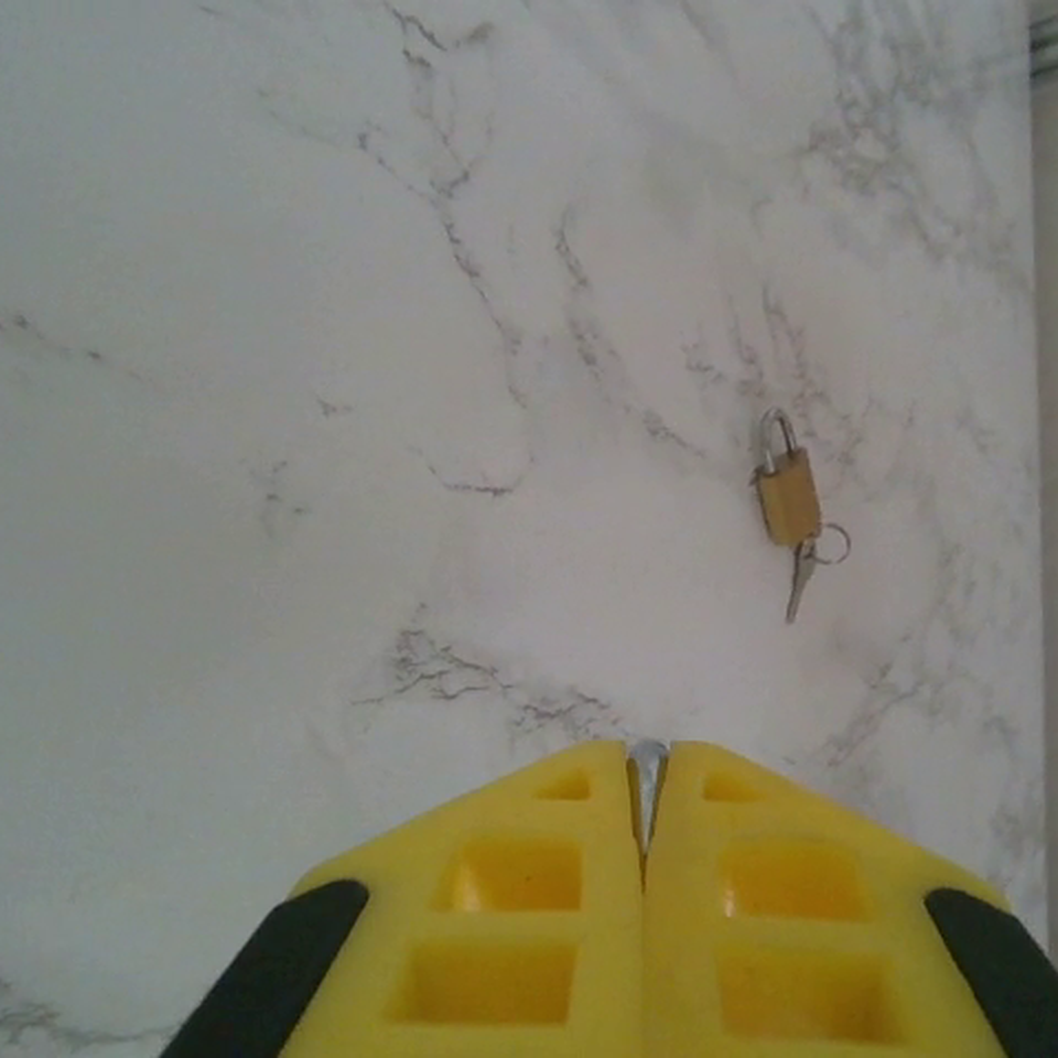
Suppose a robot drags the key at pixel (x=803, y=549) a little to the left. Relative to the image, is that toward the centre or away from the centre?
=> toward the centre
If this photo were cropped to just its left half, would most of the brass padlock at pixel (x=783, y=474) survive the crop?
=> no
